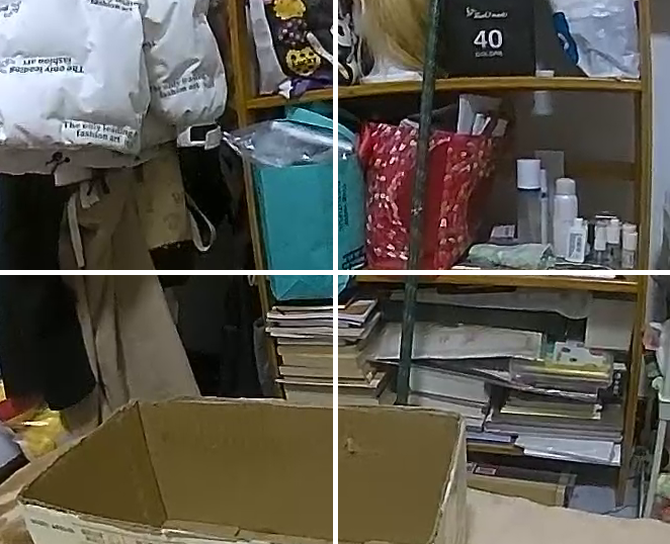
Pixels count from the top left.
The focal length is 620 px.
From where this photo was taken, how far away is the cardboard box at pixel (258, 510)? The cardboard box at pixel (258, 510) sits about 43.3 cm away.
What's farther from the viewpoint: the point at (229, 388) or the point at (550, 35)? The point at (229, 388), I'd say.
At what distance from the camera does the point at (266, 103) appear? Looks like 107.2 cm.
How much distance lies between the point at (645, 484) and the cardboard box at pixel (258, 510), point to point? Approximately 81.5 cm.
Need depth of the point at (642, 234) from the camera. 87.9 cm or so.
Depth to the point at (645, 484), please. 95.0 cm.
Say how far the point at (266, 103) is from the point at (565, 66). About 50.5 cm, straight-line.
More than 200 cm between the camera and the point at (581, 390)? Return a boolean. False
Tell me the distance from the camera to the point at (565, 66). About 93.2 cm from the camera.
